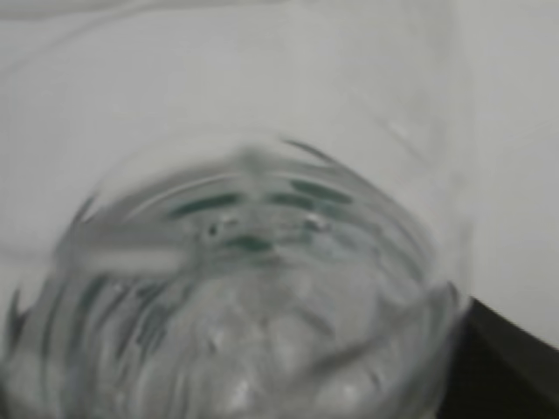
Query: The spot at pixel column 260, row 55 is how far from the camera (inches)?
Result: 11.6 inches.
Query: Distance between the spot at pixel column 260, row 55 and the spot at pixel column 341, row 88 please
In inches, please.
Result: 2.8 inches.
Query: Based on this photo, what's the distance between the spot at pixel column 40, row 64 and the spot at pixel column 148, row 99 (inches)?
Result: 4.5 inches.
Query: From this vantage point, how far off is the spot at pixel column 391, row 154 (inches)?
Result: 8.2 inches.
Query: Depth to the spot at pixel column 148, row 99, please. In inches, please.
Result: 10.5 inches.
